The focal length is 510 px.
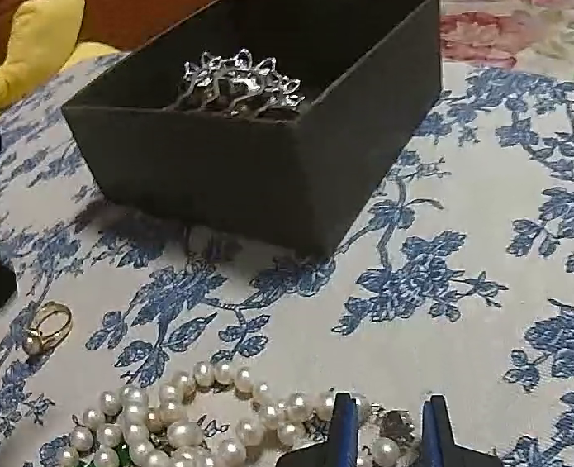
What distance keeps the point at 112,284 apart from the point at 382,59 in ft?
0.450

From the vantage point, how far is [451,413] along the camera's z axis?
0.128 meters

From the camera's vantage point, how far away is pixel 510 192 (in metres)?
0.186

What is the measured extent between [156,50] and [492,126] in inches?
6.73

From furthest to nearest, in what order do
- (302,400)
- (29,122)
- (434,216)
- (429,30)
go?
(29,122)
(429,30)
(434,216)
(302,400)

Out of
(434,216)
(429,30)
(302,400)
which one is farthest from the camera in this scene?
(429,30)

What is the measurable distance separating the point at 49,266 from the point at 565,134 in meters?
0.247

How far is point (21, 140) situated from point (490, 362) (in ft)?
1.181

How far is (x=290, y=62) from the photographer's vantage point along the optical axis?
279 mm

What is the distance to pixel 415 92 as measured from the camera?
214mm

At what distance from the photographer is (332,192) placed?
172mm

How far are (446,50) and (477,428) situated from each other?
0.935 m

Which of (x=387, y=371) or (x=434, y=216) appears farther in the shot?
(x=434, y=216)

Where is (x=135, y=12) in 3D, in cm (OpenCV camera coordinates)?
(-36.3, -50.1, 105.3)

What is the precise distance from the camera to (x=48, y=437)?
154 mm

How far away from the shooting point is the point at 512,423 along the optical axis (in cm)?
12.0

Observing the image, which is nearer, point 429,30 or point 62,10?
point 429,30

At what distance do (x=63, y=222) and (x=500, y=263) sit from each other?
20.7 centimetres

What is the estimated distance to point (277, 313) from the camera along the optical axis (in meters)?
0.169

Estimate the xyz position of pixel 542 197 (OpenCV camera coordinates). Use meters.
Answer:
(0.098, -0.016, 0.180)

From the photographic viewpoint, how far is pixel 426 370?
5.51 inches

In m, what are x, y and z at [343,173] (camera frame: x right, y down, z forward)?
(0.019, -0.021, 0.175)

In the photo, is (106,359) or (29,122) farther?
(29,122)
